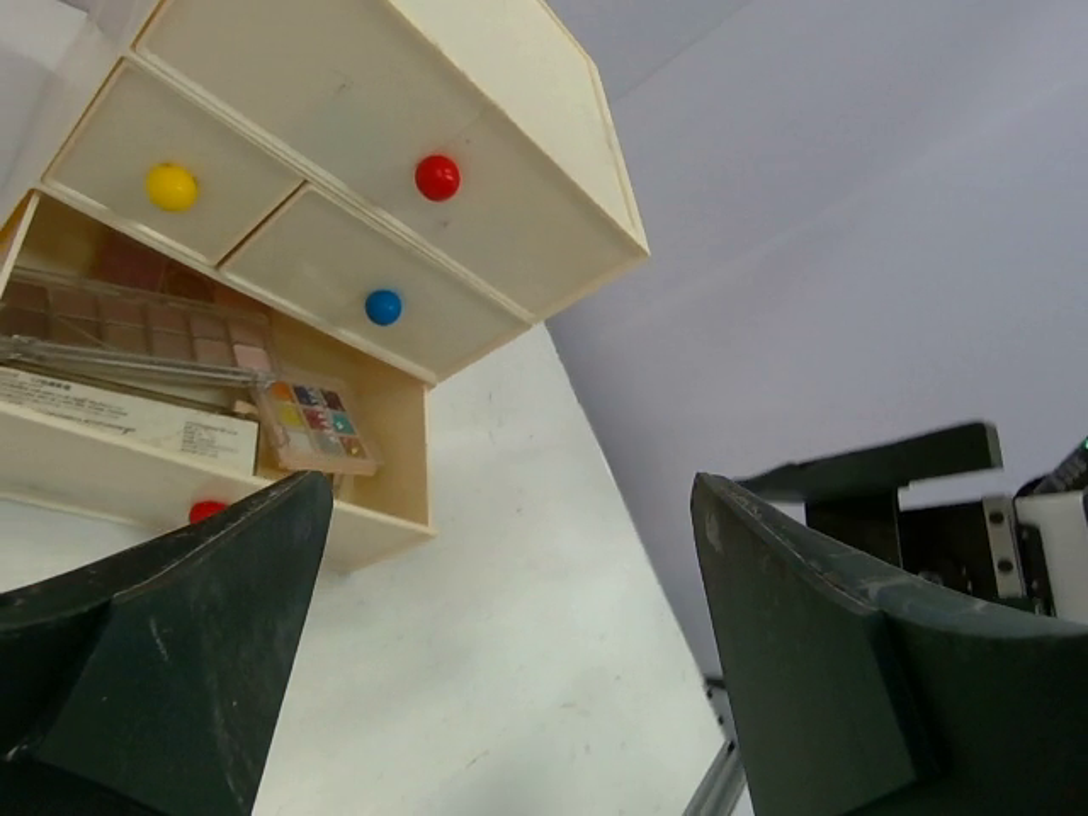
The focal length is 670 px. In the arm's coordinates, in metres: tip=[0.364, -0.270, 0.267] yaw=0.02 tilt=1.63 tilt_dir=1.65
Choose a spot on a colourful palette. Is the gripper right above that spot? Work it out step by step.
Colourful palette: at (310, 425)
Spot straight below the gripper: (56, 733)
Gap right in the picture ≈ 0.042 m
Gap up in the picture ≈ 0.173 m
Picture right, in the arm's axes = (cos(yaw), sin(yaw)) = (cos(0.02), sin(0.02)) = (1.000, 0.020)
Picture up, in the arm's axes = (-sin(yaw), cos(yaw)) = (-0.020, 1.000)
Move = gap right * picture right + gap up * picture up = 0.042 * (1.000, 0.020) + 0.173 * (-0.020, 1.000) = (0.039, 0.174) m
Target = tip + move = (0.364, -0.270) + (0.039, 0.174) = (0.403, -0.096) m
Length of the move = sqrt(0.039^2 + 0.174^2) = 0.178 m
Lined up (within 0.02 m)? 0.178 >= 0.02, so no
